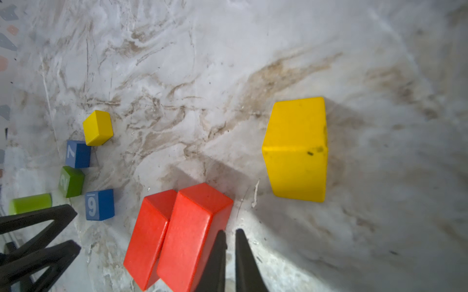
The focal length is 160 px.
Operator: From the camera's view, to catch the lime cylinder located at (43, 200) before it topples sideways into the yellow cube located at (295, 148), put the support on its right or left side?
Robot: Right.
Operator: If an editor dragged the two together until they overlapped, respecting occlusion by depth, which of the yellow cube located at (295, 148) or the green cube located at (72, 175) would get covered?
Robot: The green cube.
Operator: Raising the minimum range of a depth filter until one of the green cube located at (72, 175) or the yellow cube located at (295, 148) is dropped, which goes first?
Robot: The yellow cube.
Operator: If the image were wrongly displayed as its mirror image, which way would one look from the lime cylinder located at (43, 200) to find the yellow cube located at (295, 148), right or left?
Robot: Left.
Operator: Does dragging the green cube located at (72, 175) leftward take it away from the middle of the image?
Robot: Yes.
